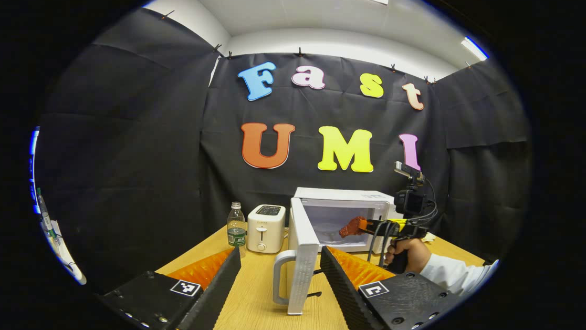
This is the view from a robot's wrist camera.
Prompt: Compute the depth of pixel (342, 128) in camera coordinates. Report lengths in cm. Just the number.
Response: 96.6

Prompt: Taking pixel (207, 122) as the closer one, how much farther is pixel (302, 49) in cm? Just the number.
Response: 13.2

Prompt: distance camera pixel (373, 169)
Report lengths in cm. Just the number.
Response: 94.3

